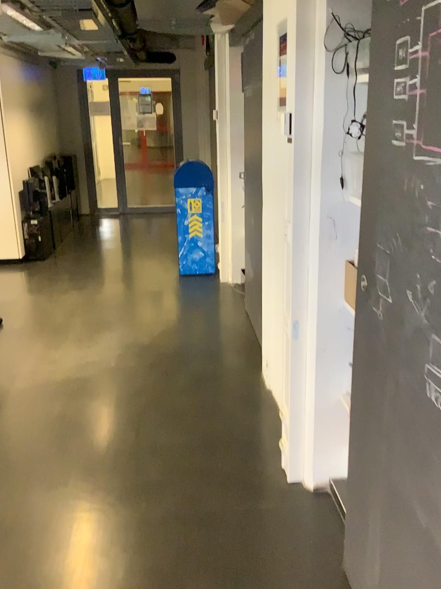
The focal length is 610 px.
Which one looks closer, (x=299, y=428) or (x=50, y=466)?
(x=299, y=428)

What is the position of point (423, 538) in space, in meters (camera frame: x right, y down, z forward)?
(0.46, 0.56, 1.39)

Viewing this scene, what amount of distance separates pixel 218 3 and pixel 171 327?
218 centimetres

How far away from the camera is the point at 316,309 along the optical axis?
7.80ft

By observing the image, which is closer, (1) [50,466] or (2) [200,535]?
(2) [200,535]

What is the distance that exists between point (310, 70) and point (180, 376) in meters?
2.09

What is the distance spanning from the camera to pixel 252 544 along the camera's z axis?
7.40 feet

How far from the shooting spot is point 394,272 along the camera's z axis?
1528 millimetres

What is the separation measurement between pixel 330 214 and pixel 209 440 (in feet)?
4.37

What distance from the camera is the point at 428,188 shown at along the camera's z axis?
1.29 m

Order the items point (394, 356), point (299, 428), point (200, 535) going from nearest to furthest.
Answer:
1. point (394, 356)
2. point (200, 535)
3. point (299, 428)

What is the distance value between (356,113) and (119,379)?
2.22 meters

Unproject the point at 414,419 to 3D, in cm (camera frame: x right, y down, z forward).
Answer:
(45, 29, 141)

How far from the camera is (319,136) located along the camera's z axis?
2193mm

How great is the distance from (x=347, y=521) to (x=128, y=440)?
1259 mm

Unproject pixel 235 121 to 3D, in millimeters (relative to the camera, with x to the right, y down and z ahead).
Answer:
(108, -1249, 4467)

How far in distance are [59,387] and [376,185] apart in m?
2.51

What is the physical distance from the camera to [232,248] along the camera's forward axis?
16.3 ft

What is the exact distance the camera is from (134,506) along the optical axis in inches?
98.2

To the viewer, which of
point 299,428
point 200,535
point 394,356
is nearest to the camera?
point 394,356

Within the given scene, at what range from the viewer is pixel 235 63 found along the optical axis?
438cm

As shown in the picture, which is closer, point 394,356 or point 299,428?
point 394,356

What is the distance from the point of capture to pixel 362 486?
73.1 inches
